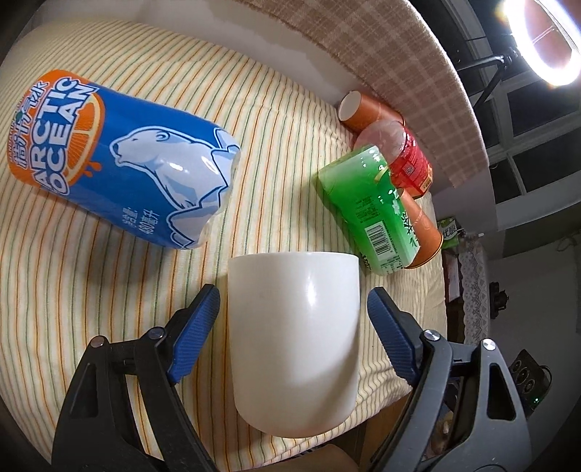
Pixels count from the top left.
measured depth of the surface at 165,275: 0.114 m.
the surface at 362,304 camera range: 0.214 m.
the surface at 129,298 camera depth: 0.096 m.
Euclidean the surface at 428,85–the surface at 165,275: 0.380 m.
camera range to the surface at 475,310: 0.811 m.
